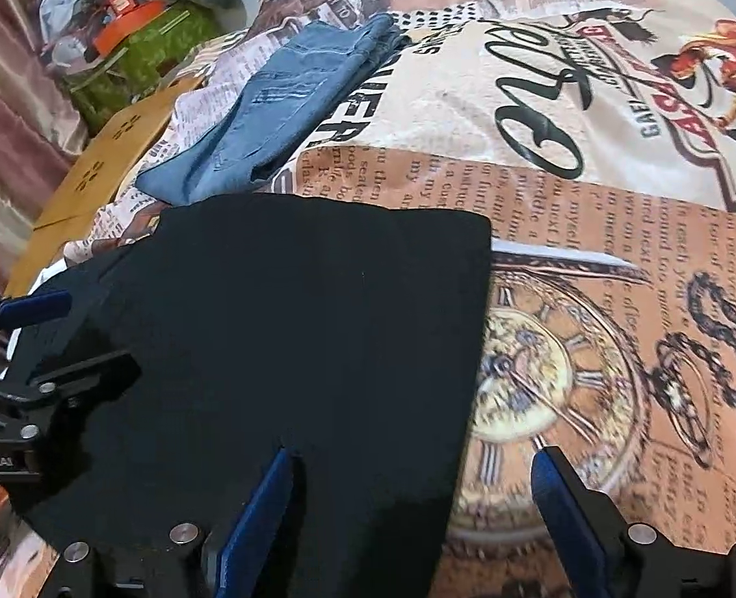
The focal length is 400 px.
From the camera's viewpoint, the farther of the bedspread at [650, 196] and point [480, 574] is the bedspread at [650, 196].
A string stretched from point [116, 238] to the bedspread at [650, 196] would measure 46.7 cm.
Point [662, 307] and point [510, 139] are 13.2 cm apart.
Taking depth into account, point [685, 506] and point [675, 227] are 15.4 cm apart.
